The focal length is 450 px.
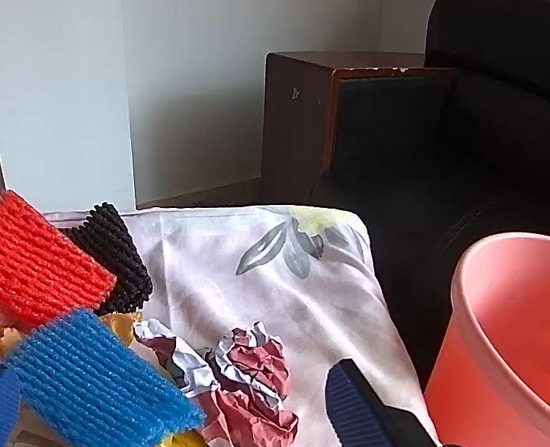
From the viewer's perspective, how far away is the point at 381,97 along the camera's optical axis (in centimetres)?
84.6

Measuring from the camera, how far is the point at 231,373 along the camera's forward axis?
0.208 metres

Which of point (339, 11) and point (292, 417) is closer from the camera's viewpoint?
point (292, 417)

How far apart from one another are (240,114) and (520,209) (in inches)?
33.14

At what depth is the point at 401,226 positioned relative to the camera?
2.256ft

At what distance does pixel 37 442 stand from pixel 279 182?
0.784 meters

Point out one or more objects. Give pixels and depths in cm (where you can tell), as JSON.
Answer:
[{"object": "blue foam net", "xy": [102, 384]}, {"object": "red foam net", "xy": [27, 264]}, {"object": "black armchair", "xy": [525, 145], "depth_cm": 89.2}, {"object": "wooden cabinet", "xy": [296, 123], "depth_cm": 84.1}, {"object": "floral tablecloth", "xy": [243, 245], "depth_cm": 33.8}, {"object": "black foam net", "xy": [113, 251]}]

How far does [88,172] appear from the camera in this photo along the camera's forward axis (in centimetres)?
84.4

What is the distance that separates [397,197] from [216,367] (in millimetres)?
599

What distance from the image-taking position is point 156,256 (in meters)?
0.319

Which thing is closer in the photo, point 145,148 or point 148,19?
point 148,19

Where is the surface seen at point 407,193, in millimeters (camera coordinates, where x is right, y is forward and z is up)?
(237, 767, 53)

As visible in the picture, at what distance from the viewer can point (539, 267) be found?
0.344 m

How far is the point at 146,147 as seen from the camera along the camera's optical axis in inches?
45.92

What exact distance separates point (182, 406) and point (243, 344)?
64mm

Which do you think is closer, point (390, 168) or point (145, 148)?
point (390, 168)

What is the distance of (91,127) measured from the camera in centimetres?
80.7

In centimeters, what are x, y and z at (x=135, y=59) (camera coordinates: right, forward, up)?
(-33.4, 103.7, 42.1)
